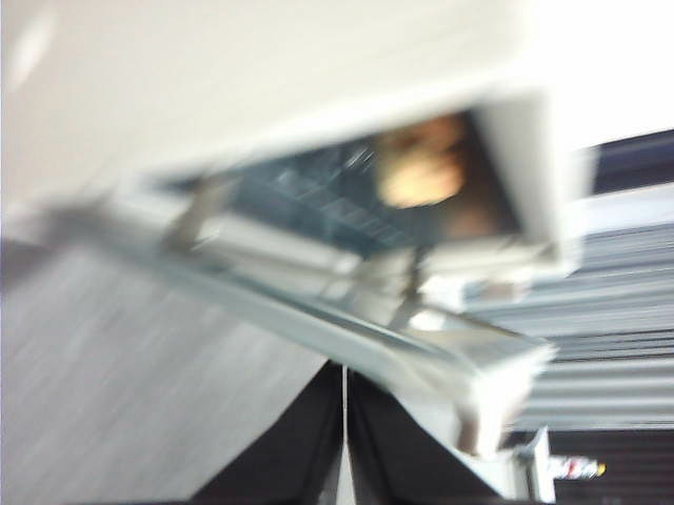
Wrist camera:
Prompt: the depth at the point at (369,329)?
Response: 106 mm, roughly.

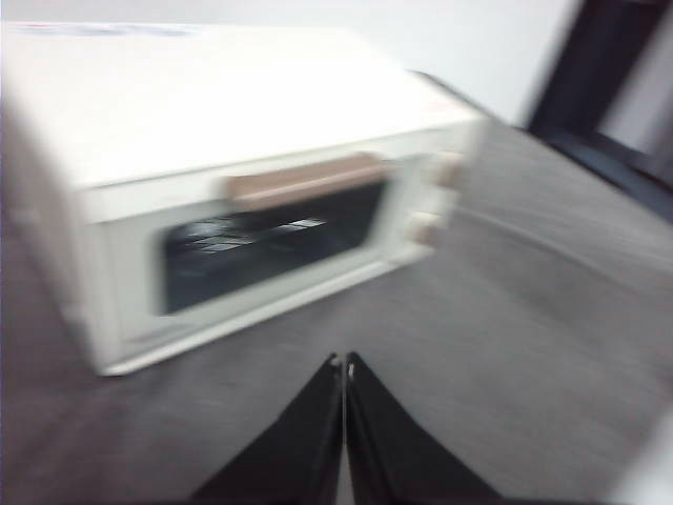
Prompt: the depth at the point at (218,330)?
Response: 414 mm, roughly.

